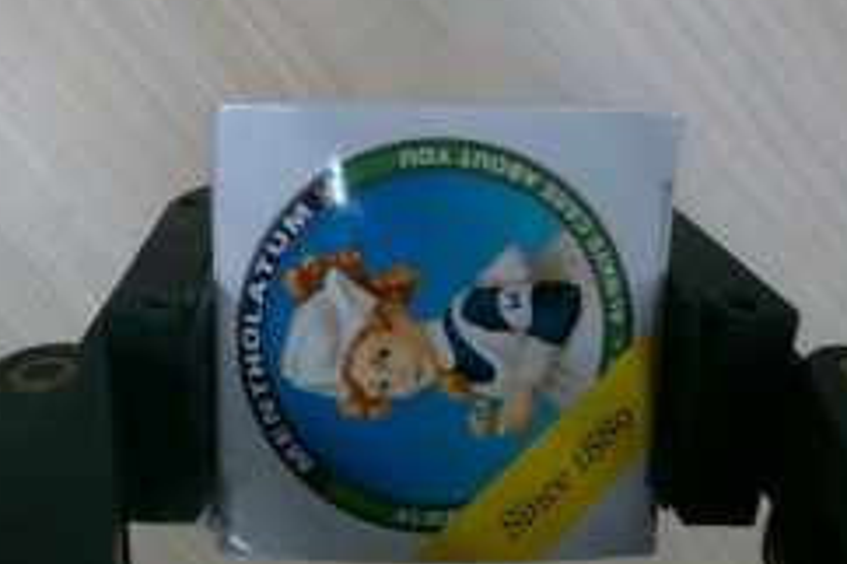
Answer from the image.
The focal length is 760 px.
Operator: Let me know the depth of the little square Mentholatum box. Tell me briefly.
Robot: 76 millimeters.
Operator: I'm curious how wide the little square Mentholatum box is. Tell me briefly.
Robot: Around 45 millimeters across.
